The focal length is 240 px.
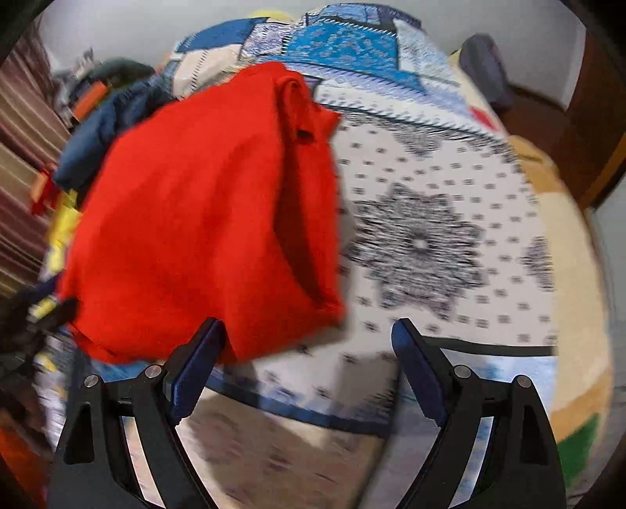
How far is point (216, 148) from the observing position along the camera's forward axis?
0.139m

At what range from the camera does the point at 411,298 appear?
12.6cm

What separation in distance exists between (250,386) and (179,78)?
0.623 m

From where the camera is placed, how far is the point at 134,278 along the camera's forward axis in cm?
12.2

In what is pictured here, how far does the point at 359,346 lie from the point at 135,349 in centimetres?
12.9

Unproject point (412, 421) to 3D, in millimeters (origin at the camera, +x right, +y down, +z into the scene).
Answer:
(56, 86, 97)

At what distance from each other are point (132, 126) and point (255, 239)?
352 millimetres

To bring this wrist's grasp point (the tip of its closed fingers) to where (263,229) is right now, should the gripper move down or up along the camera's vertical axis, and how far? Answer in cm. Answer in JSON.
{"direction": "up", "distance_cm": 5.0}

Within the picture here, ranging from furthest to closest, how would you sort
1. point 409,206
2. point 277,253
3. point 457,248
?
point 409,206, point 457,248, point 277,253

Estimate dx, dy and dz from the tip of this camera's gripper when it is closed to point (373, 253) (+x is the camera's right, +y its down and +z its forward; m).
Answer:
(0.039, -0.039, 0.012)

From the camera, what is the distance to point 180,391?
62 mm

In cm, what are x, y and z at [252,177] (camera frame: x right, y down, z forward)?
(-2.9, -4.3, 12.3)

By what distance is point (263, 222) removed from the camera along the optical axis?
10.9cm

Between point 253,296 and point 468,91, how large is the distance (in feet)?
1.358

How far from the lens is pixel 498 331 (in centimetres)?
9.9

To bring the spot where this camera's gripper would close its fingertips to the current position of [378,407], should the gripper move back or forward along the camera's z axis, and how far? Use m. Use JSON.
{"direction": "back", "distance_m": 0.024}

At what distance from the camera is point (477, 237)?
12.7 cm

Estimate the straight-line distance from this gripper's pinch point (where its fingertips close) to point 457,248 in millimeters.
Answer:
103

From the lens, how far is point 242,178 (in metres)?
0.125

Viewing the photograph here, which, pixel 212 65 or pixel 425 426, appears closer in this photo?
pixel 425 426

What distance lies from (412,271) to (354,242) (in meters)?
0.040

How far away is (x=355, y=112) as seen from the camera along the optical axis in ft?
0.672

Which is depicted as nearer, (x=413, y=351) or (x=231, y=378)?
(x=413, y=351)

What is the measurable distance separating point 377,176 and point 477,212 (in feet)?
0.258

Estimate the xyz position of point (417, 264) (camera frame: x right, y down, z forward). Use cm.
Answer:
(6.6, 0.3, 13.3)

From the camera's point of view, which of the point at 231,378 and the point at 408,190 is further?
the point at 408,190

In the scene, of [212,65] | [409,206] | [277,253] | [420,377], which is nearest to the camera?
[420,377]
